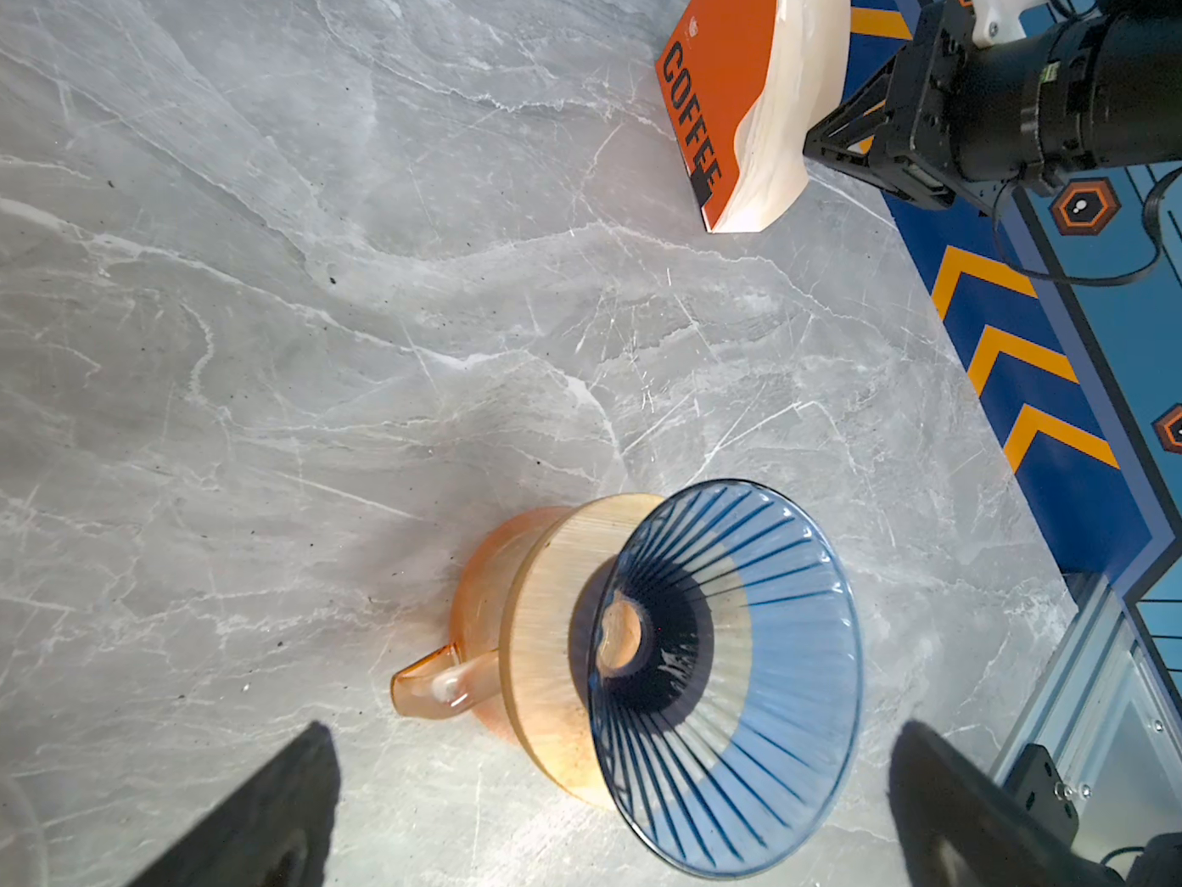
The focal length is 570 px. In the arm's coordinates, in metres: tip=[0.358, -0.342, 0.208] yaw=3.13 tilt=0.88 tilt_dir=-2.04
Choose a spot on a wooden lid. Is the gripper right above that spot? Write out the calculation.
Wooden lid: at (557, 592)
Spot straight below the gripper: (448, 690)
Error right in the picture ≈ 0.027 m
Error up in the picture ≈ 0.029 m
Picture right, in the arm's axes = (cos(yaw), sin(yaw)) = (cos(3.13), sin(3.13)) = (-1.000, 0.012)
Picture up, in the arm's axes = (-sin(yaw), cos(yaw)) = (-0.012, -1.000)
Move = error right × picture right + error up × picture up = 0.027 × (-1.000, 0.012) + 0.029 × (-0.012, -1.000) = (-0.027, -0.029) m
New position = tip + move = (0.358, -0.342) + (-0.027, -0.029) = (0.331, -0.371) m
Distance to move = √((-0.027)² + (-0.029)²) = 0.040 m
Lined up (within 0.02 m)? 0.040 ≥ 0.02, so no
